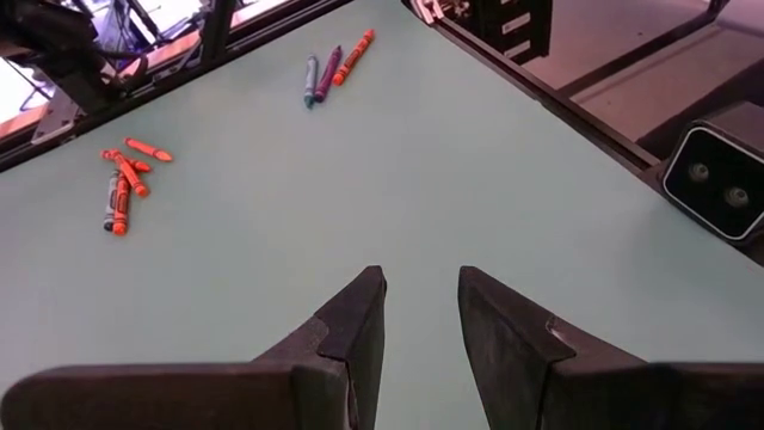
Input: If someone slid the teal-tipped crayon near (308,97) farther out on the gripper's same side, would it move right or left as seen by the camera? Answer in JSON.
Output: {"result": "left"}
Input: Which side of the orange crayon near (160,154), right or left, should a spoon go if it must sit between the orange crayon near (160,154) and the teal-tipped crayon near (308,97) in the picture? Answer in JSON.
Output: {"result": "right"}
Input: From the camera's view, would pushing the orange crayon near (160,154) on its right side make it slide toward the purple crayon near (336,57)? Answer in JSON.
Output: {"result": "no"}
